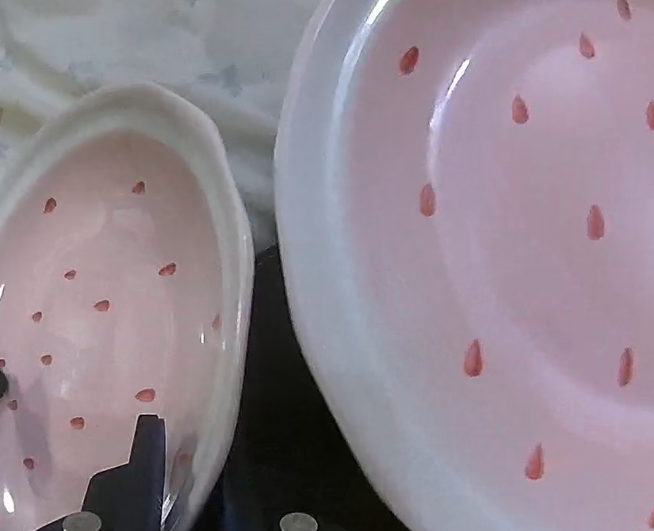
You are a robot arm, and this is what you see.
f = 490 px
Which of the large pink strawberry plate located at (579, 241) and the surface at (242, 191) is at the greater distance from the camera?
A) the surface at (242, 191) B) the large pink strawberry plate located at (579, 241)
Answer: A
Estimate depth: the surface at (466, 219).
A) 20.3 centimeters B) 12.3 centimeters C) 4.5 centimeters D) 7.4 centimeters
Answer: B
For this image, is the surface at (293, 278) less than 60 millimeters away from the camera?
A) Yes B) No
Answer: B
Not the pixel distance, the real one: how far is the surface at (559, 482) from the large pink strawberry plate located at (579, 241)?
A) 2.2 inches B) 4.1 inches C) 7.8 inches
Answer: A
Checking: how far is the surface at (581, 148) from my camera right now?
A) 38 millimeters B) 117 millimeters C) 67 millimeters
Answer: B
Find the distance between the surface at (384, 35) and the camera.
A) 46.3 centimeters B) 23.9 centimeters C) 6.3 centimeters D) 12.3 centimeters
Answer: D
